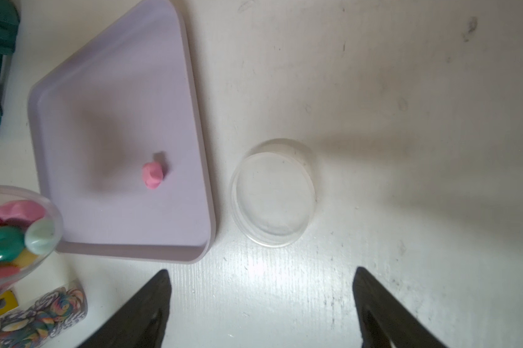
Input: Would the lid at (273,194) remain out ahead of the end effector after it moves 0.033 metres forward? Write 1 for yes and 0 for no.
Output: 1
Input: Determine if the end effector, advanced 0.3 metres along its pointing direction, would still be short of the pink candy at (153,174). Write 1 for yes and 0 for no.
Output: 0
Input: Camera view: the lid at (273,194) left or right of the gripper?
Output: right
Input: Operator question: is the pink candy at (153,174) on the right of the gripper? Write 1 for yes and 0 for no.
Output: 0
